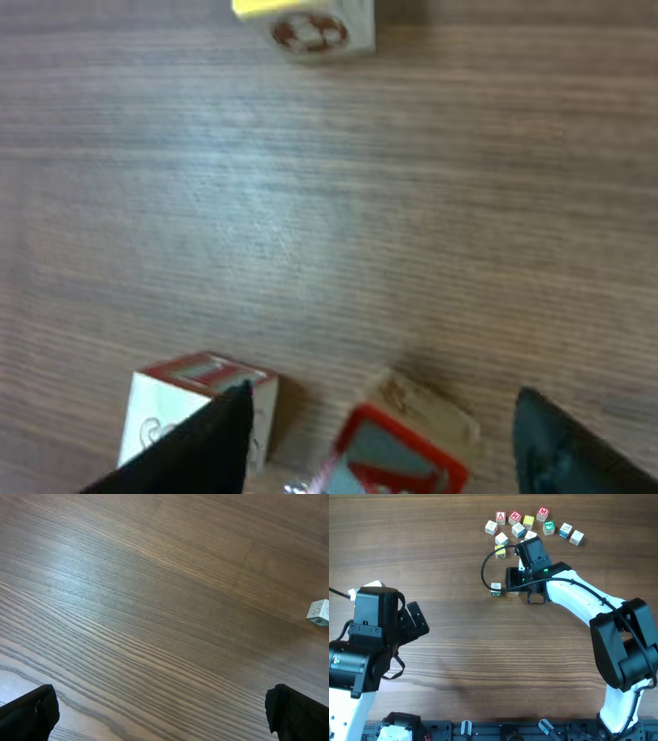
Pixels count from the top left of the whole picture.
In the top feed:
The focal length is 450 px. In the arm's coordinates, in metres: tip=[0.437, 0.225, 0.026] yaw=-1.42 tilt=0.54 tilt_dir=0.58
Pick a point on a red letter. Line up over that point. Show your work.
Red letter: at (393, 453)
Spot straight below the gripper: (396, 390)
Offset right in the picture: about 0.001 m
Offset up in the picture: about -0.011 m
Picture right, in the arm's axes = (cos(yaw), sin(yaw)) = (cos(-1.42), sin(-1.42)) = (0.150, -0.989)
Picture up, in the arm's axes = (-sin(yaw), cos(yaw)) = (0.989, 0.150)
Move = offset right * picture right + offset up * picture up = 0.001 * (0.150, -0.989) + (-0.011) * (0.989, 0.150) = (-0.011, -0.003) m
Goal = tip + move = (0.437, 0.225) + (-0.011, -0.003) = (0.426, 0.222) m
Distance to move = sqrt((-0.011)^2 + (-0.003)^2) = 0.011 m
Lined up before the move (within 0.02 m)? 0.011 < 0.02, so yes
